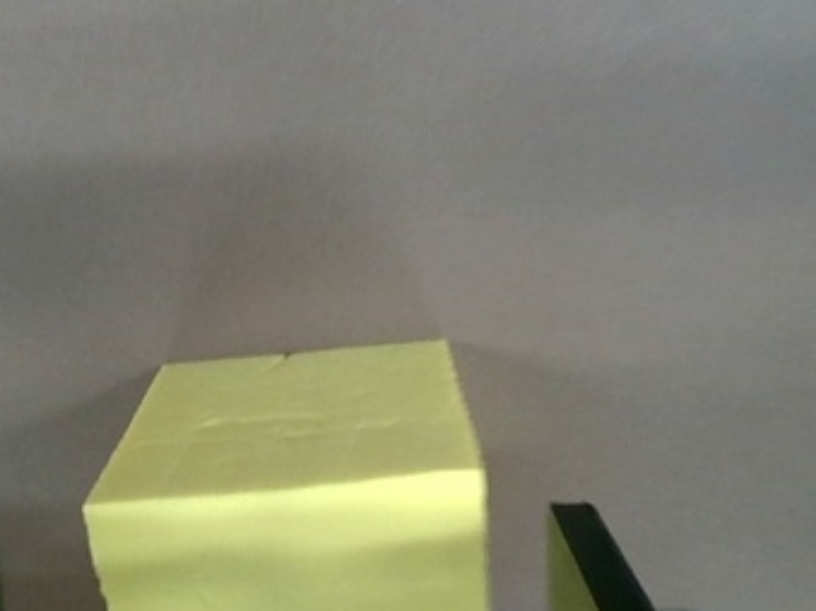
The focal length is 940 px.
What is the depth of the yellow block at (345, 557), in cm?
13.4
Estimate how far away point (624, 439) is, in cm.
20.0
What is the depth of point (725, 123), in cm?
18.9
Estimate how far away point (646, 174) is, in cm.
19.1
